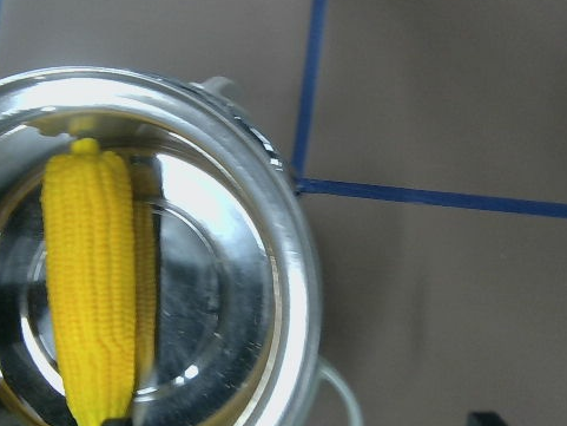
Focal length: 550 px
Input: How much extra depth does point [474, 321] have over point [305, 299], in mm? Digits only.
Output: 177
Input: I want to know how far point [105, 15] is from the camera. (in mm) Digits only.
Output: 408
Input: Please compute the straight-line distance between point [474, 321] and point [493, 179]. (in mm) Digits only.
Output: 107
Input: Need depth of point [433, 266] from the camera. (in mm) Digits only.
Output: 417
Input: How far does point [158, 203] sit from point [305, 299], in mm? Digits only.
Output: 126
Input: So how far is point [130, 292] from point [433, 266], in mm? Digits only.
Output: 230
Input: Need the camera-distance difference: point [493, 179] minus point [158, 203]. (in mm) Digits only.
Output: 89
